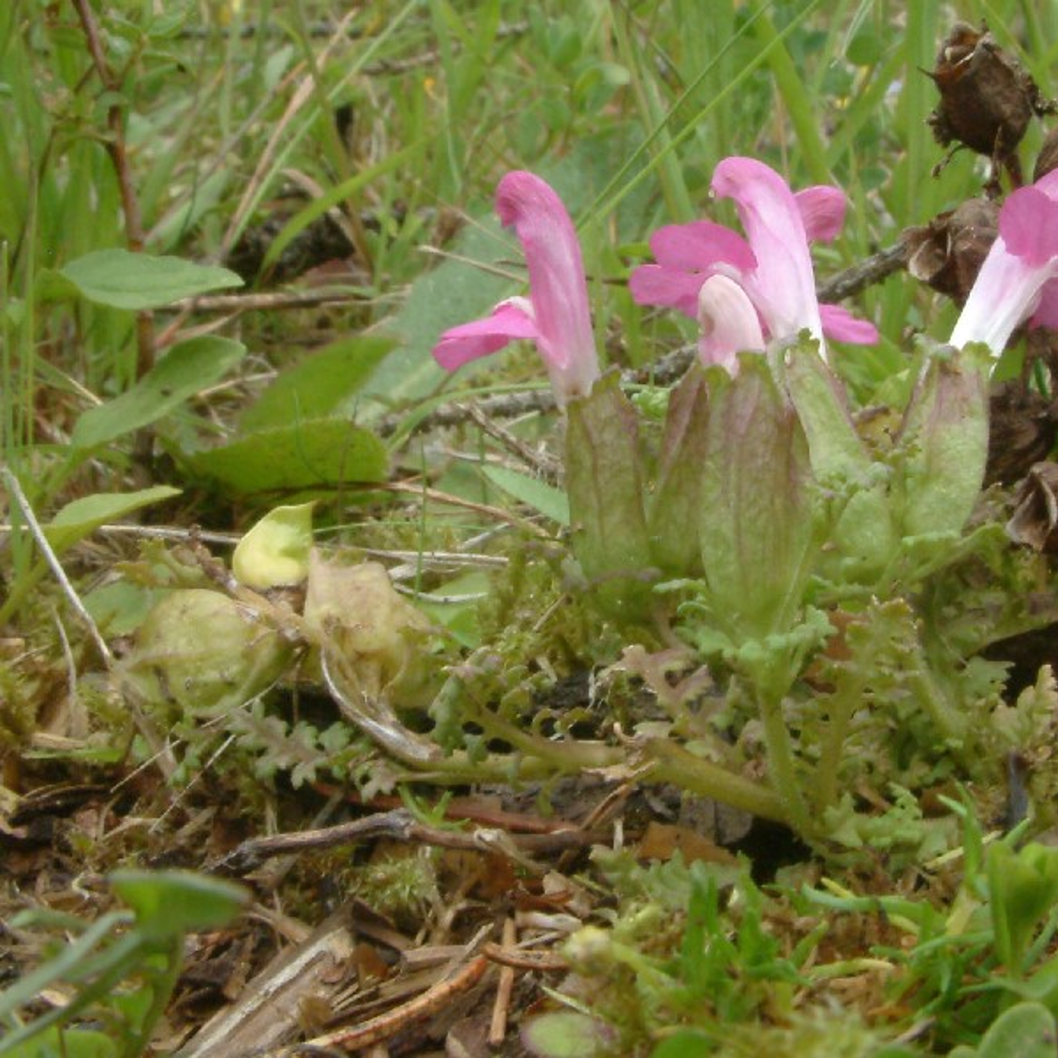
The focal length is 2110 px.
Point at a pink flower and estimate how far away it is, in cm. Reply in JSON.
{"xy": [755, 256], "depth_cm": 11.2}
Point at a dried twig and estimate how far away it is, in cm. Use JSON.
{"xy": [663, 364], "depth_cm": 14.0}
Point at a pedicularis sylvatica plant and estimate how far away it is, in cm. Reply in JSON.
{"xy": [774, 427], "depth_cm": 9.9}
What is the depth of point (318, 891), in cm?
10.9
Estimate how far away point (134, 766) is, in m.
0.118
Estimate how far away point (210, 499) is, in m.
0.142
